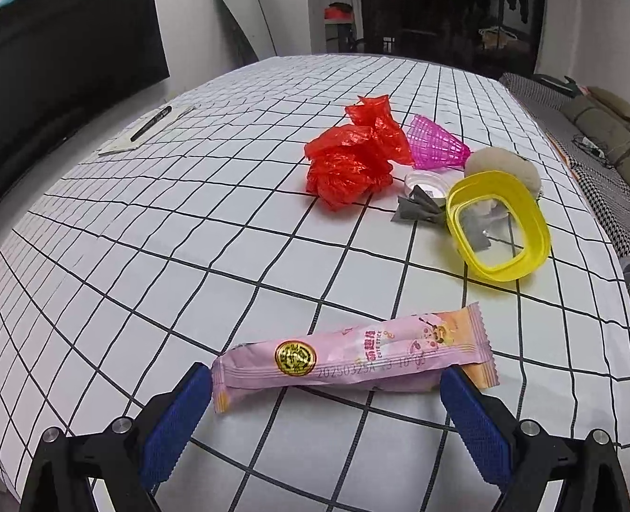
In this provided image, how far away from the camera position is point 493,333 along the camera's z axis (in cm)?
13.3

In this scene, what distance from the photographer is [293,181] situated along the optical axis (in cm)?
24.3

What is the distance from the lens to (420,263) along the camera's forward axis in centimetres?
17.1

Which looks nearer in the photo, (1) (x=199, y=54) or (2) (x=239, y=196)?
(2) (x=239, y=196)

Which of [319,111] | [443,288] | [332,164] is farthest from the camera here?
[319,111]

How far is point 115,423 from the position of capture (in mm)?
59

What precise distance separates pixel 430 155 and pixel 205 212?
0.645 feet

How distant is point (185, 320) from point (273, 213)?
101mm

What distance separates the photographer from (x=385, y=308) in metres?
0.150

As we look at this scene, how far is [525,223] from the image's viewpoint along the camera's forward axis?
16.0 cm

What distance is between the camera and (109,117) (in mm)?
1040

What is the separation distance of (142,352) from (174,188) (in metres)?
0.175

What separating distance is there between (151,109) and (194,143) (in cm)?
139.7

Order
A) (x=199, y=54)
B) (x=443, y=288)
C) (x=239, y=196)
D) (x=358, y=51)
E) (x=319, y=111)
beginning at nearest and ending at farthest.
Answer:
(x=443, y=288)
(x=239, y=196)
(x=319, y=111)
(x=199, y=54)
(x=358, y=51)

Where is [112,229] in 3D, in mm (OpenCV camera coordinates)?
(-194, -31, 228)

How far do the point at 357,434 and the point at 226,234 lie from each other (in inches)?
6.13

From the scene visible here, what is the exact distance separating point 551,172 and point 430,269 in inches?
10.39

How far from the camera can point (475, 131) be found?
0.322 m

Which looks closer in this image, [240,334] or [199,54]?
[240,334]

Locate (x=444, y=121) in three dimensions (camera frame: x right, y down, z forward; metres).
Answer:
(0.173, -0.188, 0.338)

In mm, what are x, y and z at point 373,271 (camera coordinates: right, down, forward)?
(35, 9, 169)

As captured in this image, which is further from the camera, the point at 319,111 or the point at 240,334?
the point at 319,111

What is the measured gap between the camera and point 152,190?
0.864 ft
